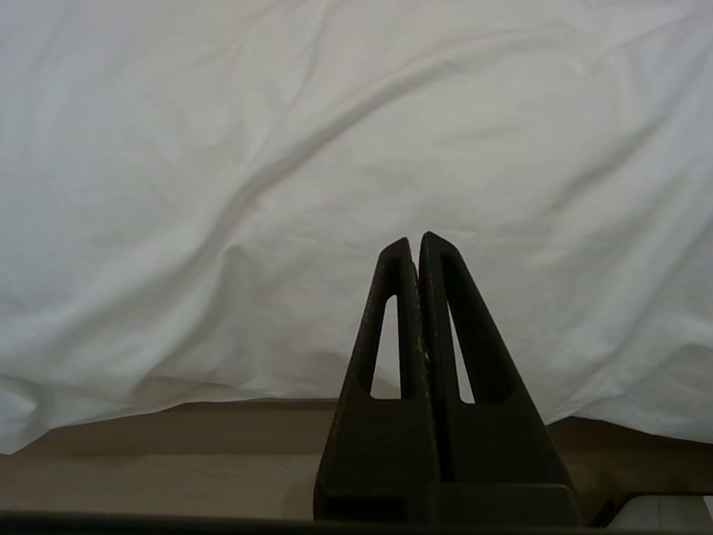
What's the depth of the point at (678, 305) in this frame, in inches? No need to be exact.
Approx. 13 inches.
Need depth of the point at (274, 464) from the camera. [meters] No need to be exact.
Approx. 0.75 meters.
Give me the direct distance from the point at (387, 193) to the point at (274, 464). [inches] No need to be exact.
Approx. 24 inches.
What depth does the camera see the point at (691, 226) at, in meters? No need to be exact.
Approx. 0.29 meters.
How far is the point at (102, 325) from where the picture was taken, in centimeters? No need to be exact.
Approx. 32 centimeters.
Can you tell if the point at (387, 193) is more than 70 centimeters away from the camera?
No.
